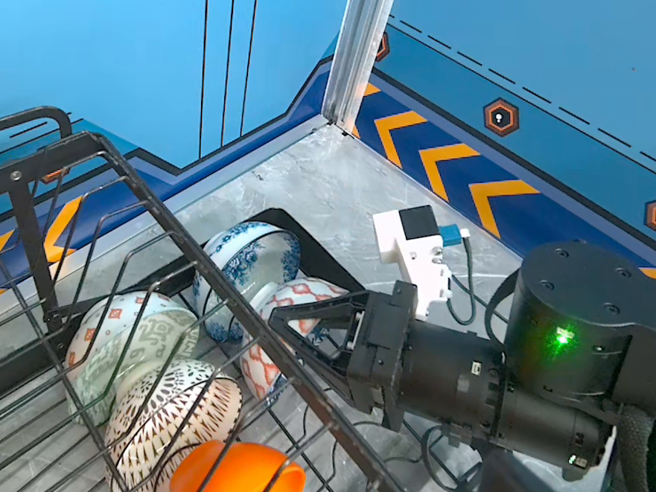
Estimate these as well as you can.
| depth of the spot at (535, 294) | 271 mm |
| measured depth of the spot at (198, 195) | 614 mm |
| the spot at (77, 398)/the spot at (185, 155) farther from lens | the spot at (185, 155) |
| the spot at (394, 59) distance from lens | 715 mm |
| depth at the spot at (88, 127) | 452 mm |
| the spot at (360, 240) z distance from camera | 627 mm |
